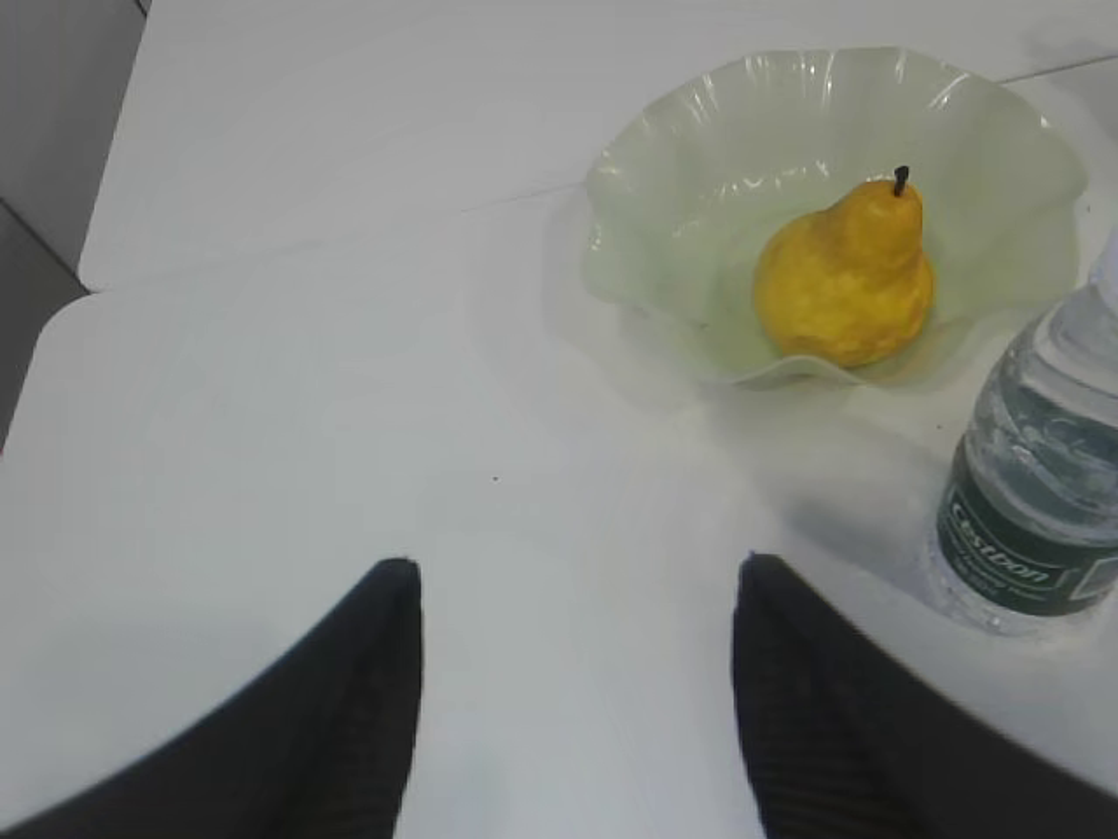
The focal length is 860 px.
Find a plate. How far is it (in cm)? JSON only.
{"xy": [699, 158], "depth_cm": 45.7}
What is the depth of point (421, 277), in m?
0.48
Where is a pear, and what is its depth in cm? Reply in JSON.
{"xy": [848, 282], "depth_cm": 34.6}
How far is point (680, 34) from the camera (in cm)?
57.1
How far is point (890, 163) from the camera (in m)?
0.45
